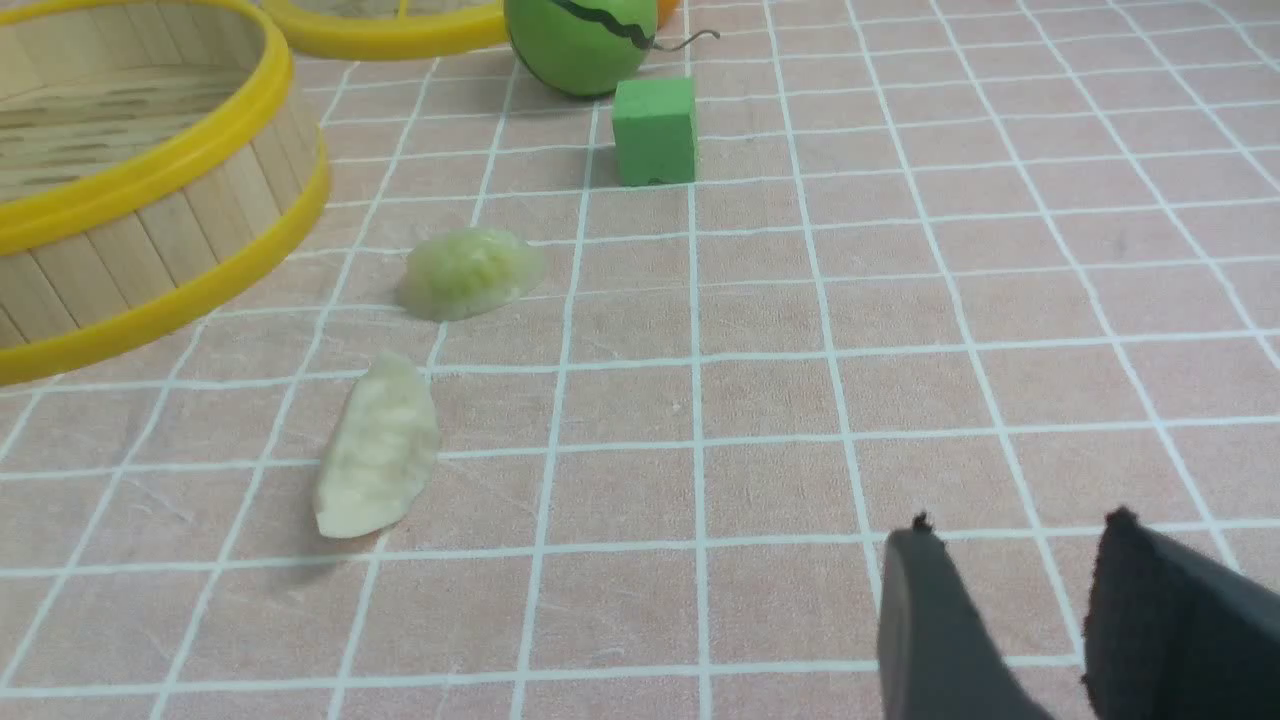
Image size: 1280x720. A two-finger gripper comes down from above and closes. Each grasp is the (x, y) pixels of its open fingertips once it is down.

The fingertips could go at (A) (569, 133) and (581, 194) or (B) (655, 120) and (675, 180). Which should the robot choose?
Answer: B

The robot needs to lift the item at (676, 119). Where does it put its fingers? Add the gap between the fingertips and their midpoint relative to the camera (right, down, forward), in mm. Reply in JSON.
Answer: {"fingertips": [[595, 153], [719, 145]], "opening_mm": 56, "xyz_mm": [-1, -103, 411]}

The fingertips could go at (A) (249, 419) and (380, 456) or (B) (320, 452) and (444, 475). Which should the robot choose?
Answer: B

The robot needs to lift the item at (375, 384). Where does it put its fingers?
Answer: [[322, 433], [462, 469]]

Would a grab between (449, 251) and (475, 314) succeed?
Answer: Yes

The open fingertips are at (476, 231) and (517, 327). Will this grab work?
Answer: Yes

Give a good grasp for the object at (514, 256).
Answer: [[402, 262], [524, 294]]

